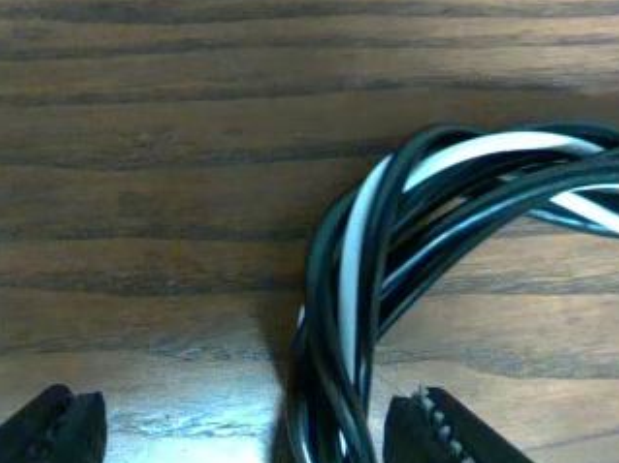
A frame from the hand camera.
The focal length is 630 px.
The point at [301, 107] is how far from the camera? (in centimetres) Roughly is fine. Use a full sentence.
The distance between the lens and the point at [301, 107] is 12 cm.
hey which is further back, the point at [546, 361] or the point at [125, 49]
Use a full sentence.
When the point at [546, 361] and the point at [125, 49] are compared by camera distance, the farther is the point at [546, 361].
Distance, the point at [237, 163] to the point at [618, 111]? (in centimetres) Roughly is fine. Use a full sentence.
From the point at [237, 163] to the point at [618, 111] it is 8 cm.
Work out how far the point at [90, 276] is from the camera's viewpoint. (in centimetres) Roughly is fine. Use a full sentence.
The camera is separated from the point at [90, 276] by 11 cm.
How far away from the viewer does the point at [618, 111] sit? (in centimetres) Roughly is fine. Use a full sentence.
The camera is separated from the point at [618, 111] by 13 cm.
